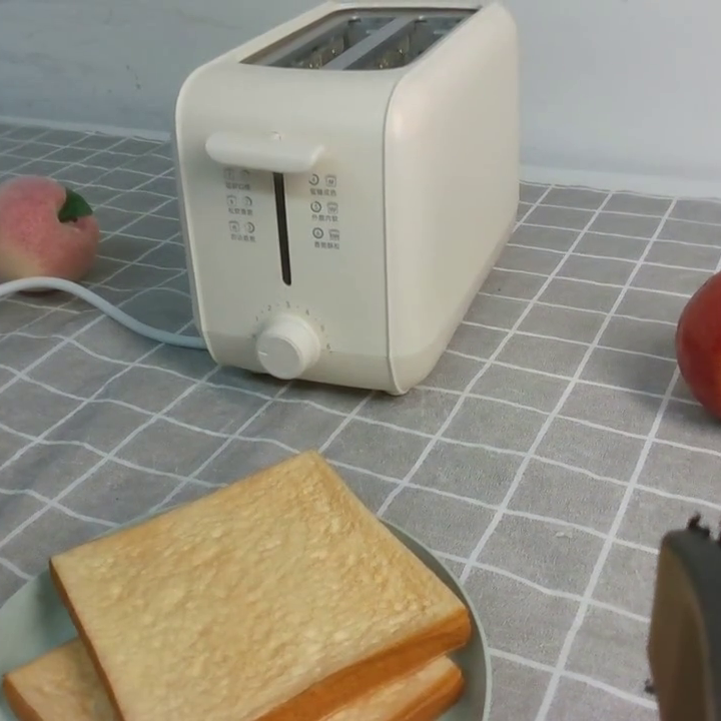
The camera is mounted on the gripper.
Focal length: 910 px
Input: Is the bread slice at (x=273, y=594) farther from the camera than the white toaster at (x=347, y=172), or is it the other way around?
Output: The white toaster
